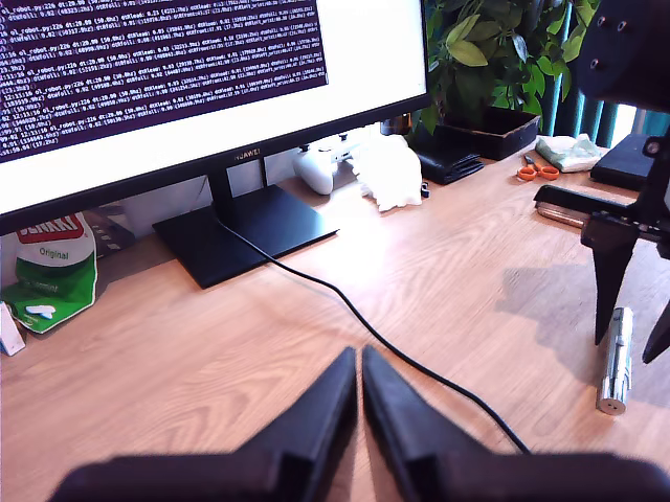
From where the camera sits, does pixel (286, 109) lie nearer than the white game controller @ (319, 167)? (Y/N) Y
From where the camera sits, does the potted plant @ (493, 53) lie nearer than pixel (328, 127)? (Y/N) N
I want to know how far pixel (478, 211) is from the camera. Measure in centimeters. Roughly 61.1 cm
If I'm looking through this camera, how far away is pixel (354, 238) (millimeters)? Roughly 578 mm
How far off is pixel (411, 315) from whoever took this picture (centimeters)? Roughly 44.9 cm
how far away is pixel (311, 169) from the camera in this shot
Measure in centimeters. Roughly 68.5 cm
